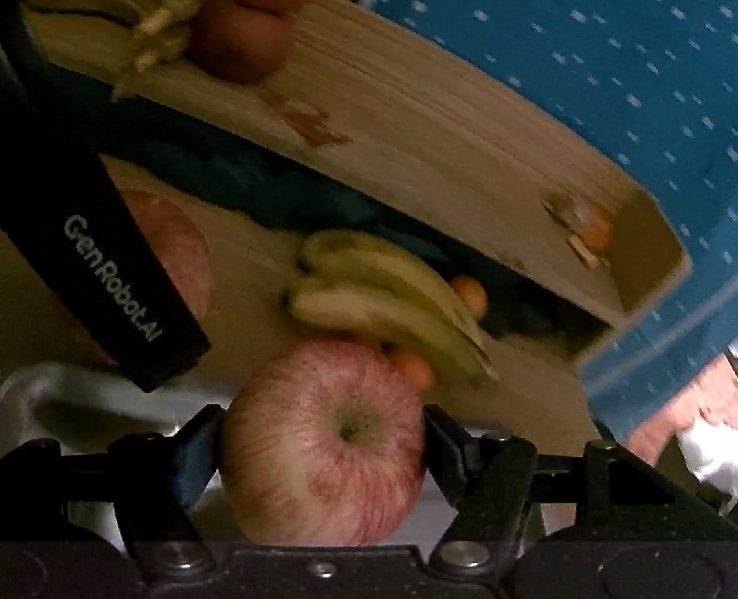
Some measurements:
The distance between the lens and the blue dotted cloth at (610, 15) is 11.5 in.
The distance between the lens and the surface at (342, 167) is 11.4 in.
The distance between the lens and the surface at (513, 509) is 2.8 in.
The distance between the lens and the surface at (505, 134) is 14.5 in.
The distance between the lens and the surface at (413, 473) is 4.9 in.
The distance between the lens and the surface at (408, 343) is 11.1 in.
